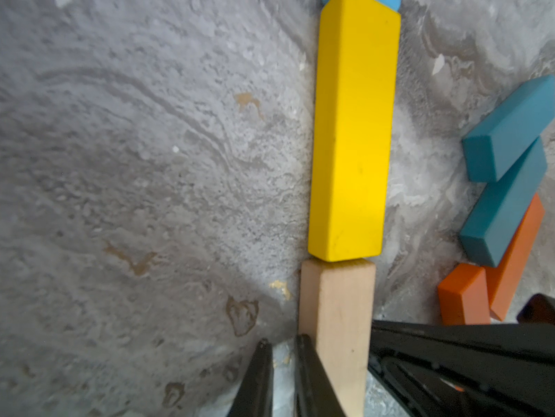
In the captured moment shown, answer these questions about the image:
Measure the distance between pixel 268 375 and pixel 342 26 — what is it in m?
0.110

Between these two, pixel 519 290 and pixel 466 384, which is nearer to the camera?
pixel 466 384

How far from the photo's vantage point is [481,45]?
0.138 m

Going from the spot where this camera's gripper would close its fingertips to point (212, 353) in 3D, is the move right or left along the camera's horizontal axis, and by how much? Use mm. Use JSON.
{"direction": "left", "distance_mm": 27}

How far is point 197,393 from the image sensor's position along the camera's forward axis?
0.084 metres

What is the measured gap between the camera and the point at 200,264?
0.081 meters

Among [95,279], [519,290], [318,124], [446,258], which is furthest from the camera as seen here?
[519,290]

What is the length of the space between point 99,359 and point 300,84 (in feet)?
0.356

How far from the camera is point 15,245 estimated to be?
6.1 cm

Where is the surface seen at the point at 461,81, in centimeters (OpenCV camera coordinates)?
(10.7, -6.9, 13.3)

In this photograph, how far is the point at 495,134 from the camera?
12.9 centimetres

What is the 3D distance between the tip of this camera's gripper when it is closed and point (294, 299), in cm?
1.7

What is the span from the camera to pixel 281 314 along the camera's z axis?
0.315 ft

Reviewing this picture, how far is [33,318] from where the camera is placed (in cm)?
6.3

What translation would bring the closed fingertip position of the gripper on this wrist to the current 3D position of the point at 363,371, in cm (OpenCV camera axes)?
(3.4, 1.3, 0.4)

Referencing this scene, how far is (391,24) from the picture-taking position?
0.285ft

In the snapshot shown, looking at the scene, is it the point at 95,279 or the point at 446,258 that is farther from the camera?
the point at 446,258

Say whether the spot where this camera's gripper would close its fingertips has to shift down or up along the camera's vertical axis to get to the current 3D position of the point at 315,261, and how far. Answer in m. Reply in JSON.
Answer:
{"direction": "up", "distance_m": 0.032}

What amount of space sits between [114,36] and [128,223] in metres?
0.048

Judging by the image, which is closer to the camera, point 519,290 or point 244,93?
point 244,93

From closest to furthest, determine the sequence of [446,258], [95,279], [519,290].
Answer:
[95,279] < [446,258] < [519,290]

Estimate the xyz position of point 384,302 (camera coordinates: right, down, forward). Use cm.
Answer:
(5.8, 4.8, 12.3)

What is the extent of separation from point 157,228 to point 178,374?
0.048 meters

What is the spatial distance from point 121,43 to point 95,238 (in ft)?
0.168

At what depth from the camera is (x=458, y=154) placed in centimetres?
14.0

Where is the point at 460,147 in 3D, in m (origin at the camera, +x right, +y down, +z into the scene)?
(0.112, -0.035, 0.140)

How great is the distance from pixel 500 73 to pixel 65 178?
9.18 inches
